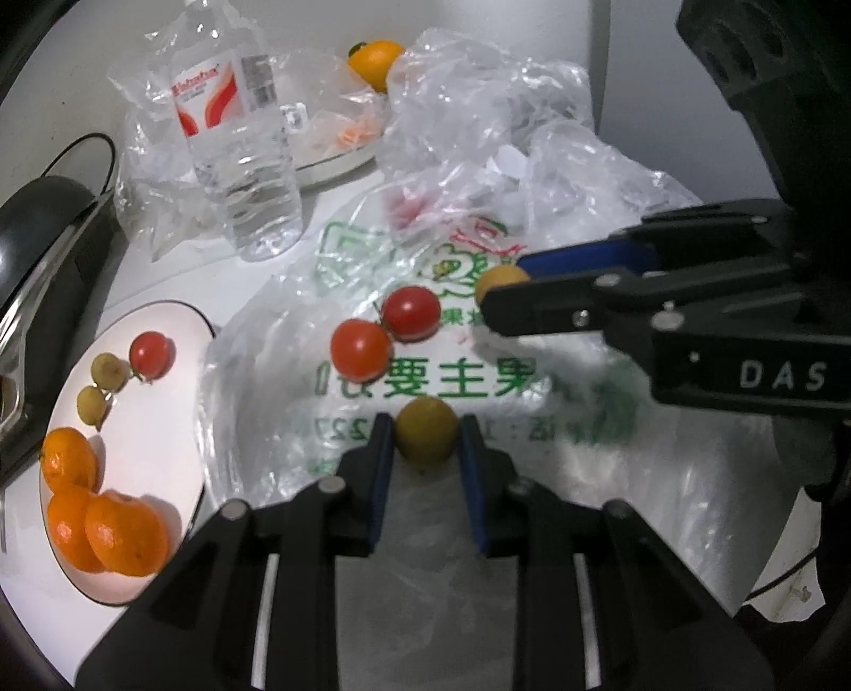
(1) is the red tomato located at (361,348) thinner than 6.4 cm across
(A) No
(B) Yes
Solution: B
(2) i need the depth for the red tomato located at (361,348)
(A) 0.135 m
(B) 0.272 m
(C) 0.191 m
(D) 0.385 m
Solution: A
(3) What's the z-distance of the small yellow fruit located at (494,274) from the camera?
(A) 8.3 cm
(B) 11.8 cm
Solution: B
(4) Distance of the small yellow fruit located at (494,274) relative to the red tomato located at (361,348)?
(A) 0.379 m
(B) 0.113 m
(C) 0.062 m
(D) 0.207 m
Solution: C
